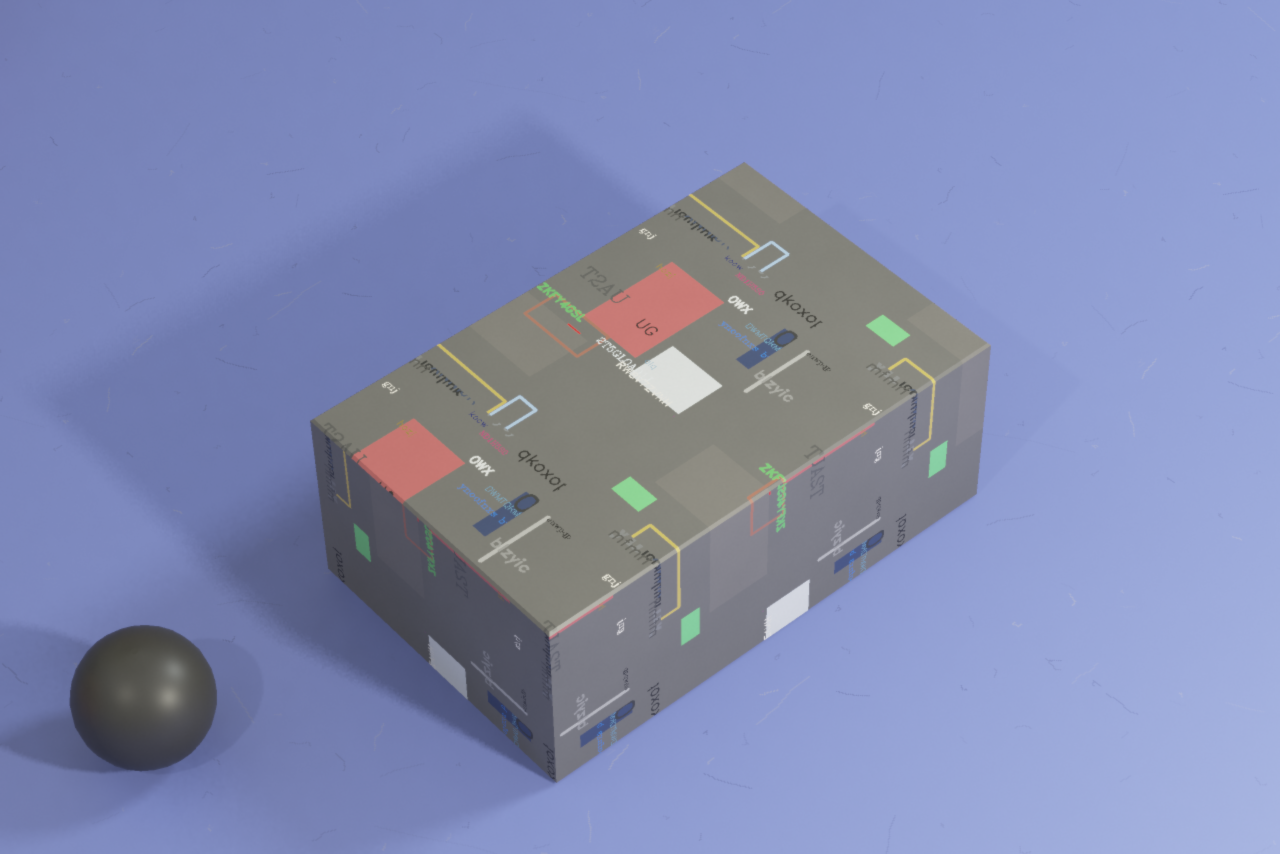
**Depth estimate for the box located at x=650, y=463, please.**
Estimated at 0.875 meters.

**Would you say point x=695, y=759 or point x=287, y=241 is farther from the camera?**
Farther: point x=287, y=241

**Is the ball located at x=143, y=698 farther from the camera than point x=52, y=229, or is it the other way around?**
I think point x=52, y=229.

